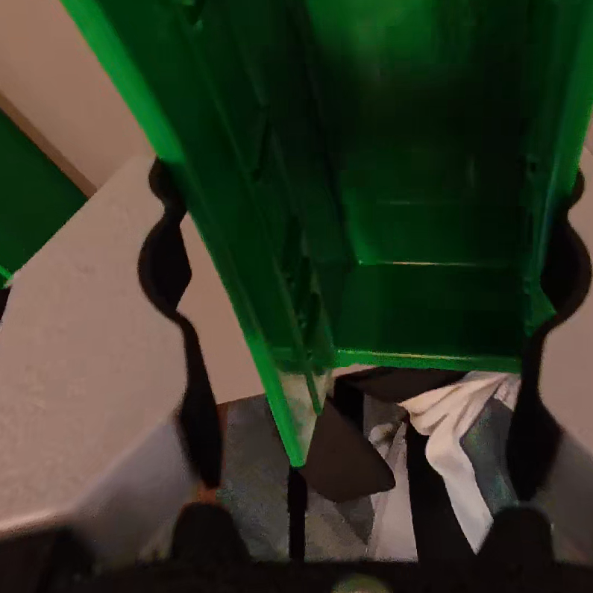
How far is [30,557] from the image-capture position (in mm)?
66

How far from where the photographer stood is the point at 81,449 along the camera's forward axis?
0.074 m

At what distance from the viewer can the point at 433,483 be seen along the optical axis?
0.843m

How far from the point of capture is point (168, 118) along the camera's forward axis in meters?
0.117

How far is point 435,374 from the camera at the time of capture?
2.066 ft

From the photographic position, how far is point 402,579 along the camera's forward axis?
0.184 feet

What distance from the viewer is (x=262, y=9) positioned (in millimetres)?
162
